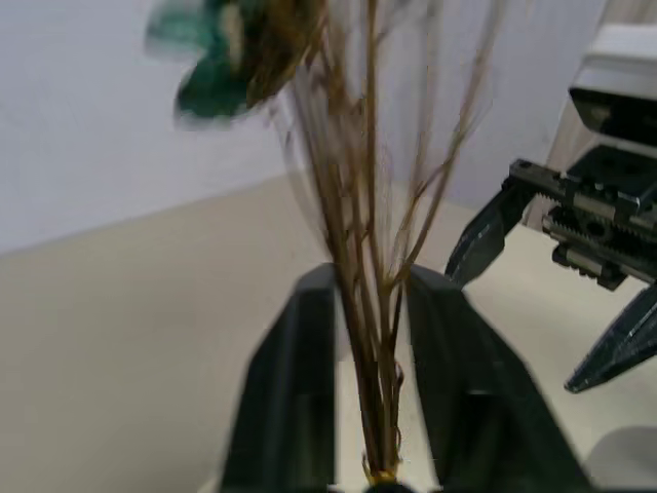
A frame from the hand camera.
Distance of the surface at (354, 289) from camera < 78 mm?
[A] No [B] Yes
A
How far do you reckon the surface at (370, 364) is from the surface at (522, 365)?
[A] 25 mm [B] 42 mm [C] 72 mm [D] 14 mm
B
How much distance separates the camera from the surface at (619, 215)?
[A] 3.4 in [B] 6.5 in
B
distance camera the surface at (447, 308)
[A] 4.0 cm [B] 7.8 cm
B
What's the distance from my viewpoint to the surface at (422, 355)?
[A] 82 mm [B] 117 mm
A
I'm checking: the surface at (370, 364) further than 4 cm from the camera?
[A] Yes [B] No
A
